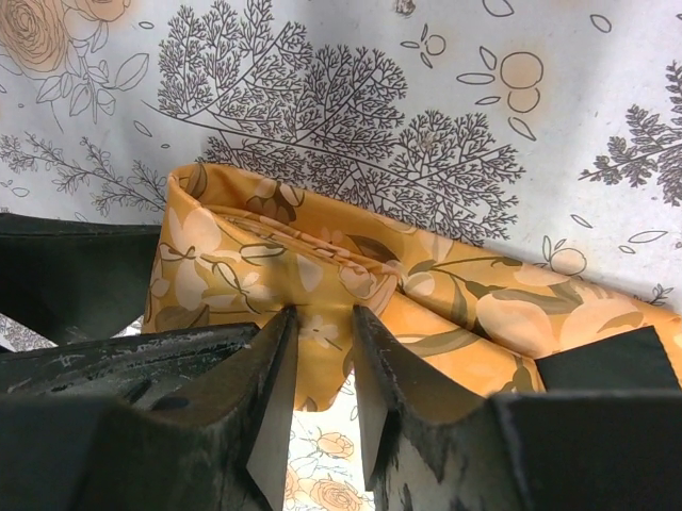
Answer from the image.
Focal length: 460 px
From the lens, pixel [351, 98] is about 14.5 centimeters away.
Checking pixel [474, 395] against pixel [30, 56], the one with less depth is pixel [474, 395].
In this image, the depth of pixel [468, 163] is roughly 14.3 centimeters.
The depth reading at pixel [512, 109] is 13.2 centimeters.
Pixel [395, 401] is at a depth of 7.5 centimeters.
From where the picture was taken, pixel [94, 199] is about 20.1 centimeters away.
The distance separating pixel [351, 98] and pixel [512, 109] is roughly 4.8 centimeters.
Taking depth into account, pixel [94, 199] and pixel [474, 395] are 18.6 centimeters apart.
